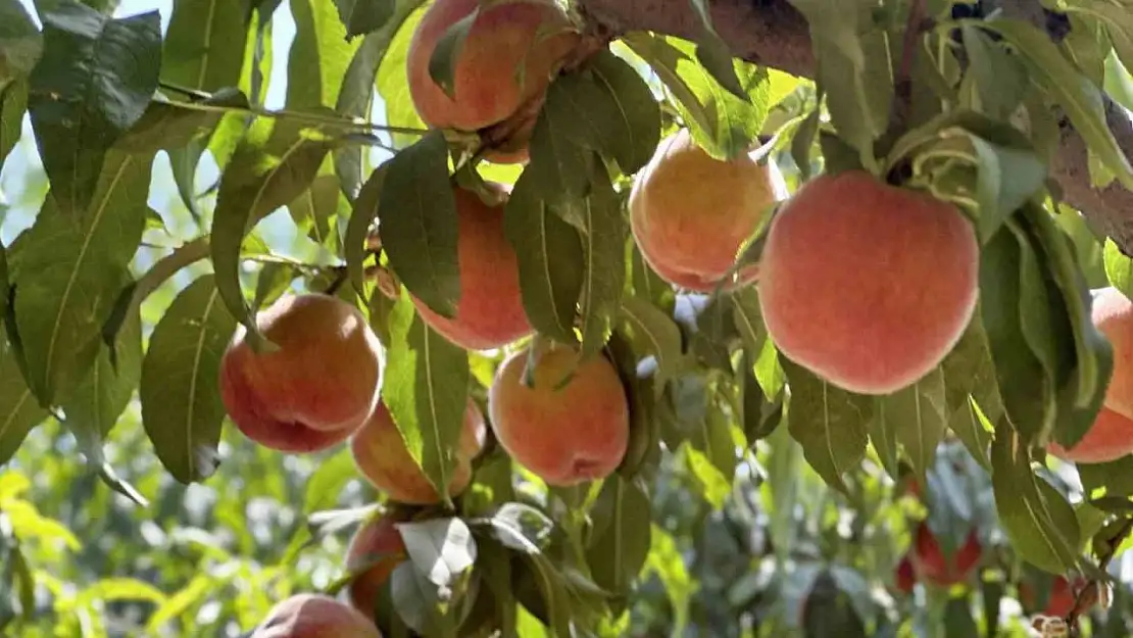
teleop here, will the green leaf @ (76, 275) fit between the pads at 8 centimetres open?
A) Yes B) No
A
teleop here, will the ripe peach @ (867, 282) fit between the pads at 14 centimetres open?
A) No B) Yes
B
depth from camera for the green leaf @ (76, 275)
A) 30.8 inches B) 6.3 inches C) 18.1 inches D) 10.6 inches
A
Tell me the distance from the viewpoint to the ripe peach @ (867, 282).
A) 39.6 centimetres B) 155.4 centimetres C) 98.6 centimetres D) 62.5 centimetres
D
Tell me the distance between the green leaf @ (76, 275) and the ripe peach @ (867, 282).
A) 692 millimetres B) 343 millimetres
B
